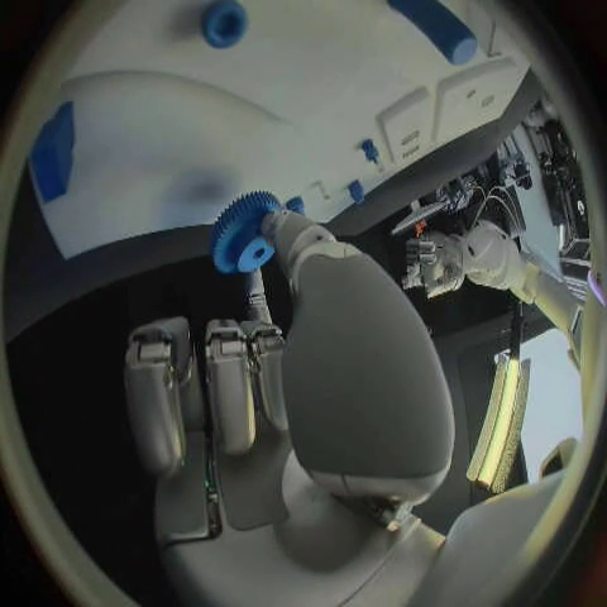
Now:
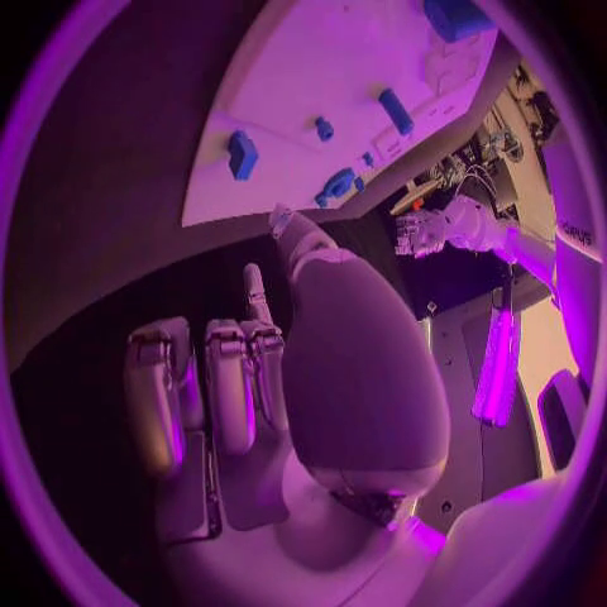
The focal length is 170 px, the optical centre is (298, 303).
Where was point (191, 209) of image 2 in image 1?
[64, 235]
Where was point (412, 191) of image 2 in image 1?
[416, 212]
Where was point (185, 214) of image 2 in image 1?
[59, 242]
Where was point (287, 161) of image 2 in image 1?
[200, 131]
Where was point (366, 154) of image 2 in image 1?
[367, 143]
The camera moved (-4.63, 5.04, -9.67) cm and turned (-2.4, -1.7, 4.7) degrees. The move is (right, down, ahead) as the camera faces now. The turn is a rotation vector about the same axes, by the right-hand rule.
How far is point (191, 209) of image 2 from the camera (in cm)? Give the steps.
Same point in image 1: (64, 235)
Lens distortion: too large to triangulate
Depth ≈ 14.0 cm
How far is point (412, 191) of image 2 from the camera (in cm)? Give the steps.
Same point in image 1: (416, 212)
Lens distortion: too large to triangulate
Depth ≈ 123.6 cm
